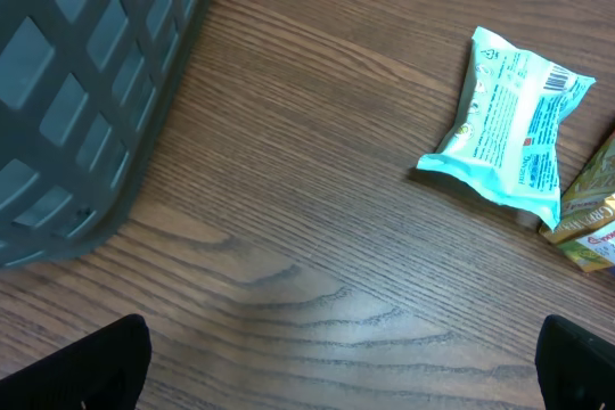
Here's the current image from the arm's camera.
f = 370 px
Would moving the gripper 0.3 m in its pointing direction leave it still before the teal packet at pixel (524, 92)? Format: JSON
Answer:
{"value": false}
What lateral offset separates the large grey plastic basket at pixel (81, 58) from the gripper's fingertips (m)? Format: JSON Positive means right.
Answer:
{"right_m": -0.085}
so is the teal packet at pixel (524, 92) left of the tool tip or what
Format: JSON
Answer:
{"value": false}
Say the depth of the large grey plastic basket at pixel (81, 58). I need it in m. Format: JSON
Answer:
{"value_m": 0.122}
